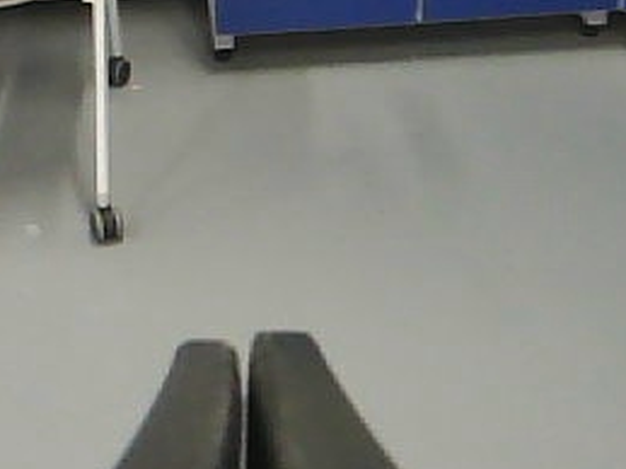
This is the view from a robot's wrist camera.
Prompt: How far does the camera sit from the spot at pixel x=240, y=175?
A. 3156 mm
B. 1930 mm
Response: B

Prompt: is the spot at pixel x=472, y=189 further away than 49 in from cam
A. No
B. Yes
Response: B

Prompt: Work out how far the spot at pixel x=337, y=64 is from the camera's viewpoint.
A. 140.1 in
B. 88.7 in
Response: B

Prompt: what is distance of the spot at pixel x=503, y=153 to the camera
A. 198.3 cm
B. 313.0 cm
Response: A

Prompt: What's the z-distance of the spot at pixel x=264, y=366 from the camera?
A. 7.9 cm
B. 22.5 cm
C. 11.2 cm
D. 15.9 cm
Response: C

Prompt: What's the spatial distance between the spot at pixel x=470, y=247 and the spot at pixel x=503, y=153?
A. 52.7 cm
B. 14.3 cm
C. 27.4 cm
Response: C

